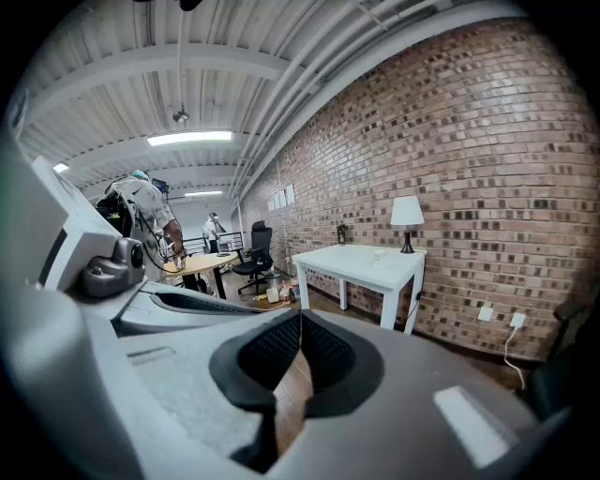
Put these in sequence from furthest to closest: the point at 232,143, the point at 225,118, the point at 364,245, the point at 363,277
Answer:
the point at 232,143, the point at 225,118, the point at 364,245, the point at 363,277

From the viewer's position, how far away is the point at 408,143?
0.769 meters

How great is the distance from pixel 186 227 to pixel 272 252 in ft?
11.929

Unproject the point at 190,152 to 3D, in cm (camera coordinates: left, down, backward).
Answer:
(265.7, -206.6, -257.9)

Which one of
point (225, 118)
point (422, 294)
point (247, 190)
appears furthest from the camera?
point (247, 190)

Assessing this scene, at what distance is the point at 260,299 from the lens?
79.51 inches

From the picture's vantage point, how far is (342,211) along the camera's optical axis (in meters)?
1.424

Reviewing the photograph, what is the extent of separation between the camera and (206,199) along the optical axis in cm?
452.5

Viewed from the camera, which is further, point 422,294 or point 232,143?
point 232,143

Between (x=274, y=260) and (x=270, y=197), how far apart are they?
4.809 feet

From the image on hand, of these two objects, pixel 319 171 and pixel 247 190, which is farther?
pixel 247 190

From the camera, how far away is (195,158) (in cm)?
295.4

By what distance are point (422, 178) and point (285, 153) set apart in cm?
212.0

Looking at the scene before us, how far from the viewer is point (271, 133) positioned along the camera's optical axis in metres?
2.017

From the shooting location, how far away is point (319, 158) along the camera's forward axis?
158.6cm

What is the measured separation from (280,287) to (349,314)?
1063mm

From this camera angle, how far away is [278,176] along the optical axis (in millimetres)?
2552

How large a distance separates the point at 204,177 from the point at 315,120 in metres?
3.608

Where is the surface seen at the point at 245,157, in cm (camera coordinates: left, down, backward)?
(127.5, -184.6, -284.1)

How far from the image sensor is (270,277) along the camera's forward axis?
6.837 ft

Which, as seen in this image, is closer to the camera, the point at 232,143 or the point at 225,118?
the point at 225,118

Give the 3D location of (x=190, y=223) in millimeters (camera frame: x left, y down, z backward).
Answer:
(3992, -523, -4346)

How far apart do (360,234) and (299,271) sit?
26.22 inches
